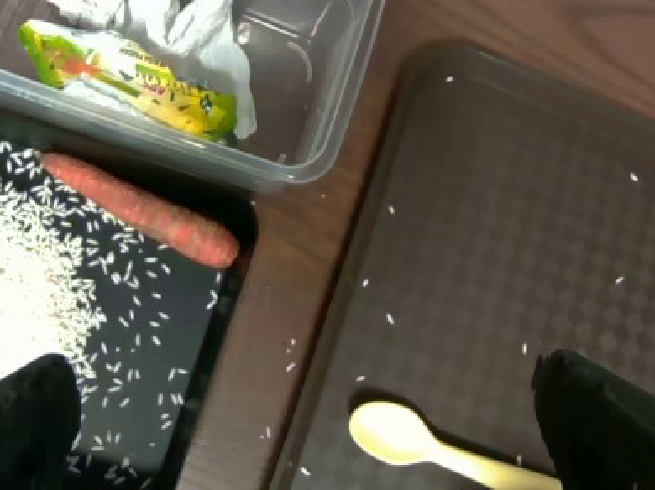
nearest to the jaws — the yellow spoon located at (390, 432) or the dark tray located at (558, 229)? The yellow spoon.
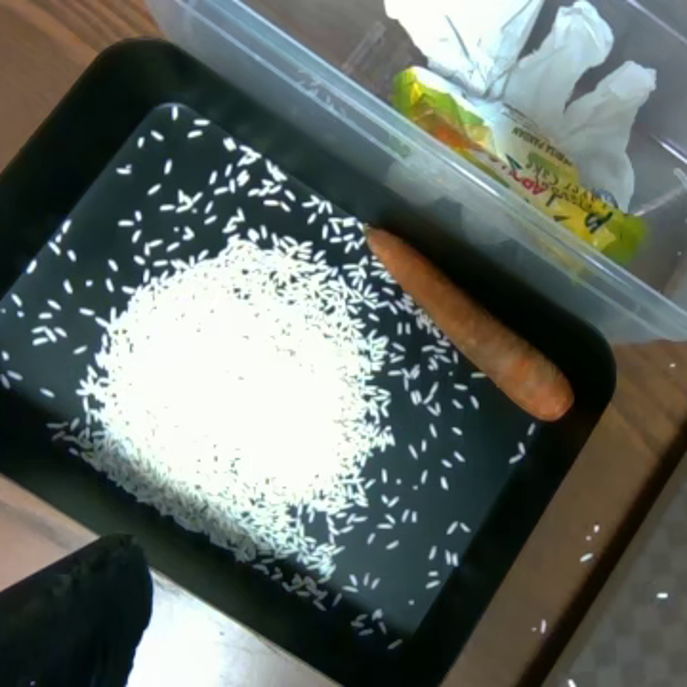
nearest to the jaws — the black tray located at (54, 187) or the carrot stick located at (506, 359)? The carrot stick.
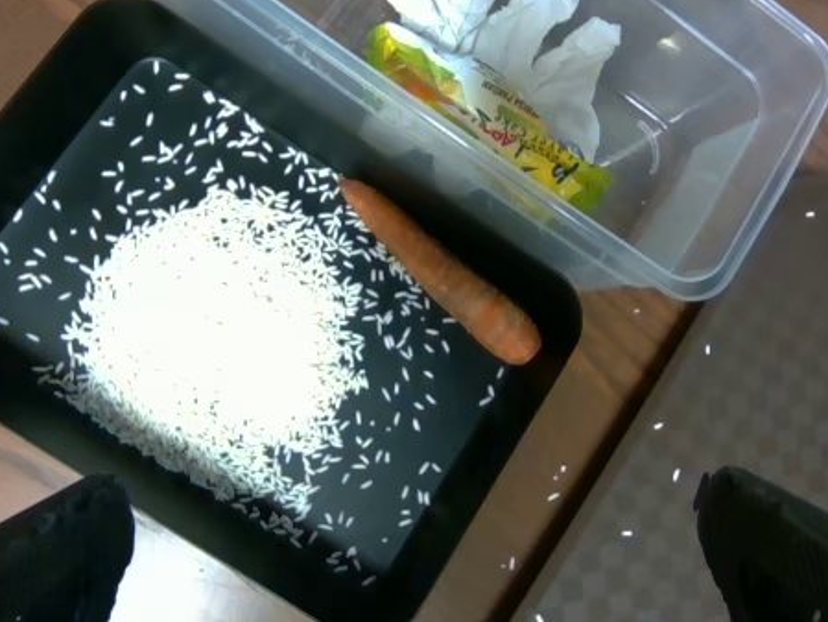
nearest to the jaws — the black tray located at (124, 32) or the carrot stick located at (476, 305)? The carrot stick.
